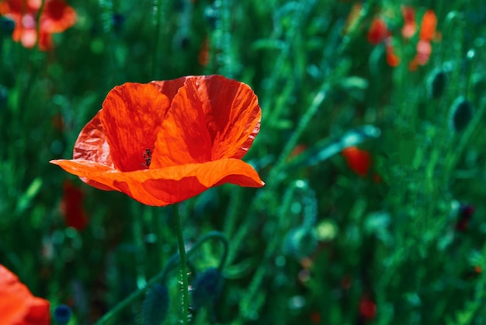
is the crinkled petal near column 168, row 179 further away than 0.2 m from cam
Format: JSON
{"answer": true}
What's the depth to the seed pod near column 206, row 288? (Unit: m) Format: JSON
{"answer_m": 0.377}
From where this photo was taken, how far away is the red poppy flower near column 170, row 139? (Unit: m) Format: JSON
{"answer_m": 0.331}
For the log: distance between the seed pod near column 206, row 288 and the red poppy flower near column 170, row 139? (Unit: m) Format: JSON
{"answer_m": 0.073}
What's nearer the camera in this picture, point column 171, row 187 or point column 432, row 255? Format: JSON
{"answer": "point column 171, row 187"}
